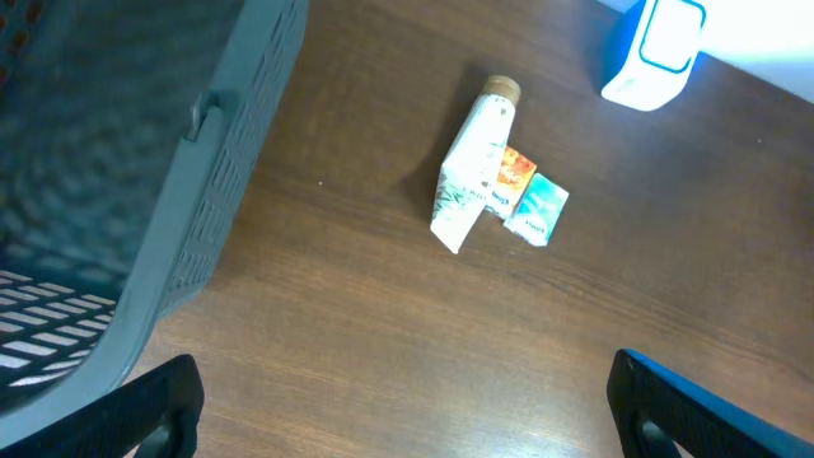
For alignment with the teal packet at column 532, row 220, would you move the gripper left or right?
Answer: right
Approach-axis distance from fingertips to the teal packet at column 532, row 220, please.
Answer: approx. 0.373 m
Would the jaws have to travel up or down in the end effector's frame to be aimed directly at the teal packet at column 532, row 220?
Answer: down
